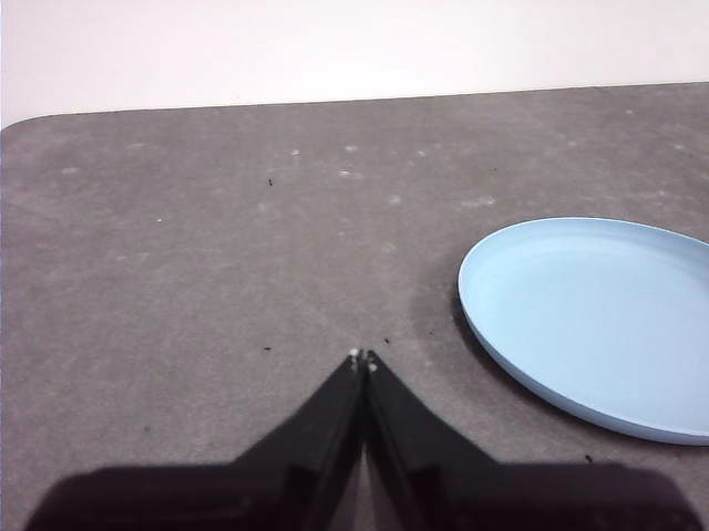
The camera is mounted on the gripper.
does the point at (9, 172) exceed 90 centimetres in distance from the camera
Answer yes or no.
No

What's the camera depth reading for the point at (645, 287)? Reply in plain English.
Roughly 34.3 centimetres from the viewpoint.

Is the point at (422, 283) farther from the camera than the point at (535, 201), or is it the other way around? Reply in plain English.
My answer is the point at (535, 201).

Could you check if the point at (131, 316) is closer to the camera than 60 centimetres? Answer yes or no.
Yes

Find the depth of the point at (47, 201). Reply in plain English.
46.4 centimetres from the camera.

